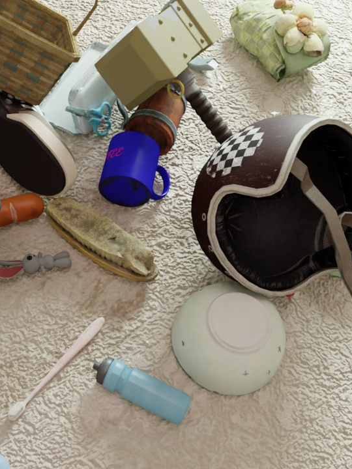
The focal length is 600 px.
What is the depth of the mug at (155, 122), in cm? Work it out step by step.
Opposite edges: (180, 81), (144, 134)
True size across the view ~ 10.3 cm
Apparent size = sqrt((180 - 144)**2 + (134 - 81)**2) = 64 px
Distance from the camera = focal length * true size / apparent size = 600 * 10.3 / 64 = 96.6 cm
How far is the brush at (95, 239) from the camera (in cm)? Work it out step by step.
Opposite edges: (47, 202), (154, 278)
True size across the view ~ 18.9 cm
Apparent size = sqrt((154 - 47)**2 + (278 - 202)**2) = 131 px
Distance from the camera = focal length * true size / apparent size = 600 * 18.9 / 131 = 86.6 cm
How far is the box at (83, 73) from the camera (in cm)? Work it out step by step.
Opposite edges: (138, 22), (52, 125)
True size across the view ~ 22.0 cm
Apparent size = sqrt((138 - 52)**2 + (125 - 22)**2) = 134 px
Distance from the camera = focal length * true size / apparent size = 600 * 22.0 / 134 = 98.5 cm
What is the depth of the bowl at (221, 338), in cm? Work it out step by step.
Opposite edges: (171, 338), (286, 338)
True size across the view ~ 15.1 cm
Apparent size = 286 - 171 = 115 px
Distance from the camera = focal length * true size / apparent size = 600 * 15.1 / 115 = 78.8 cm
